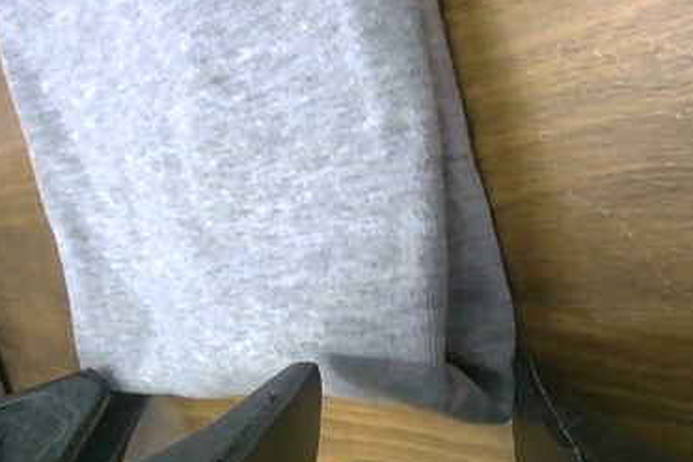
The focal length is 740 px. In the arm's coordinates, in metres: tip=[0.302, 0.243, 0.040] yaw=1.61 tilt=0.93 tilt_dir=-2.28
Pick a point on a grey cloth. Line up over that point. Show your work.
Grey cloth: at (211, 2)
Where the gripper would land: (415, 378)
Error right in the image ≈ -0.062 m
Error up in the image ≈ 0.075 m
Image right, in the arm's axes = (cos(yaw), sin(yaw)) = (cos(1.61), sin(1.61)) = (-0.039, 0.999)
Image up, in the arm's axes = (-sin(yaw), cos(yaw)) = (-0.999, -0.039)
Move = error right × image right + error up × image up = -0.062 × (-0.039, 0.999) + 0.075 × (-0.999, -0.039) = (-0.073, -0.065) m
Goal = tip + move = (0.302, 0.243) + (-0.073, -0.065) = (0.229, 0.178) m
Length of the move = √((-0.073)² + (-0.065)²) = 0.098 m
Lined up before moving (within 0.02 m)? 0.098 ≥ 0.02, so no
